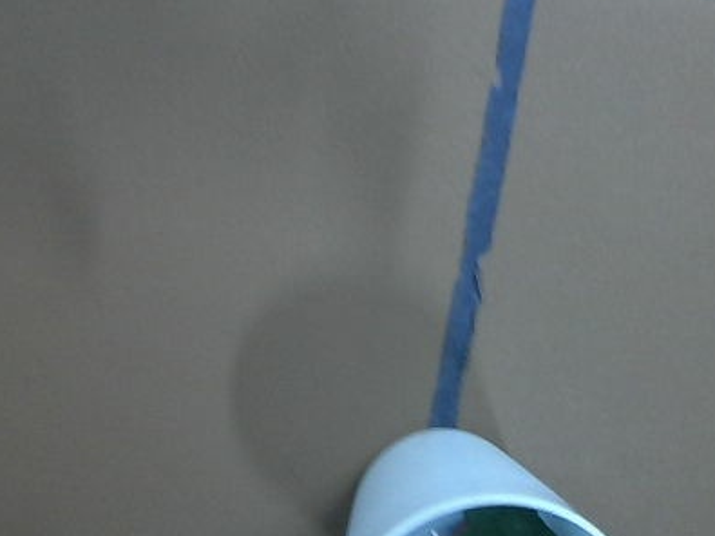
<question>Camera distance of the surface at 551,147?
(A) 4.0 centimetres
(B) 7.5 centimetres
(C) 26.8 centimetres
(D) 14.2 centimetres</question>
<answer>C</answer>
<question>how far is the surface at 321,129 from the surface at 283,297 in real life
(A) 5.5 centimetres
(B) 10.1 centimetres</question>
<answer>A</answer>
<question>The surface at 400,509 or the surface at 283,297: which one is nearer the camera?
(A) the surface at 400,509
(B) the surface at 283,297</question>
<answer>A</answer>
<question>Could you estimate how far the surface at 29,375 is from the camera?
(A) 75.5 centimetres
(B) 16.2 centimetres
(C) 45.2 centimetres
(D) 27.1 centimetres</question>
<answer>D</answer>
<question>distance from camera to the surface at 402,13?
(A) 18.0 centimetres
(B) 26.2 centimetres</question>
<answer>B</answer>
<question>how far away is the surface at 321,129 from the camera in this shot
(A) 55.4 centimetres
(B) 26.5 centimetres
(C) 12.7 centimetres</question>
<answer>B</answer>
